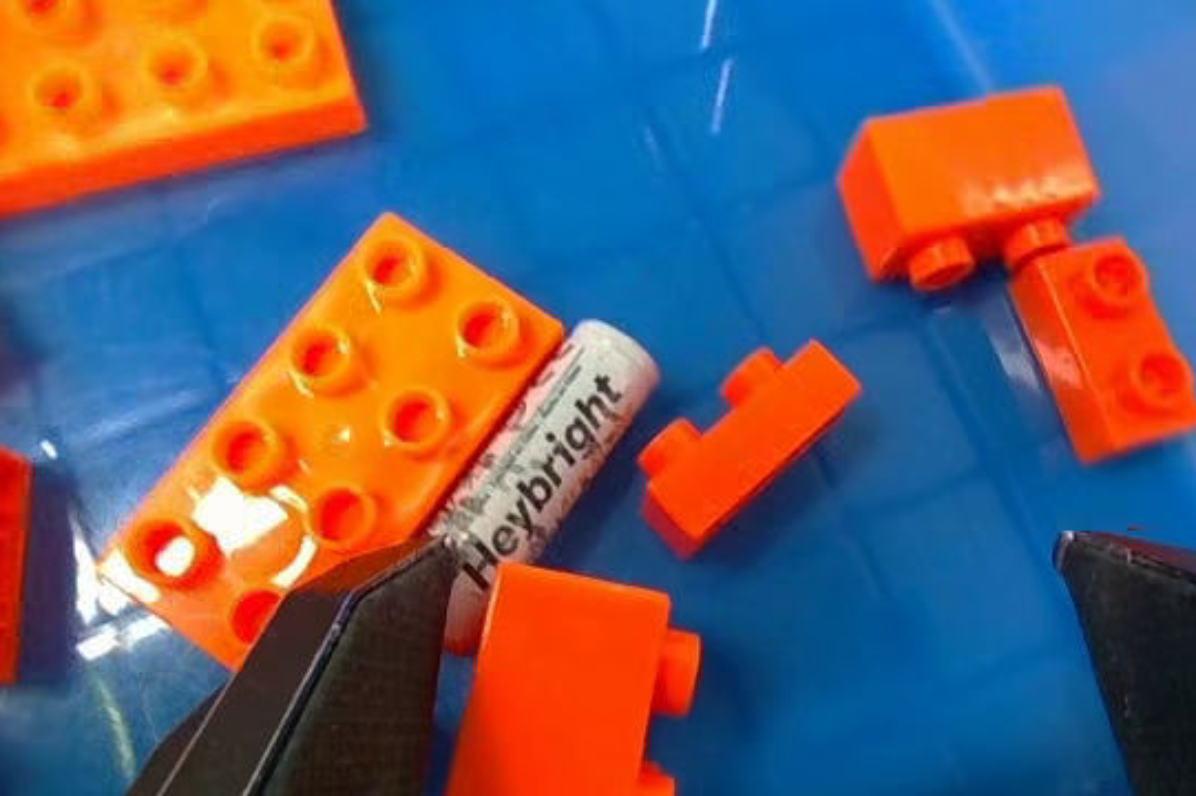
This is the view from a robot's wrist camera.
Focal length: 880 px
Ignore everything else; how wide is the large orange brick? 1.1 inches
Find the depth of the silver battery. 4.2 inches
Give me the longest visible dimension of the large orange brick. 2.3 inches
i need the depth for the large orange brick 4.2 inches
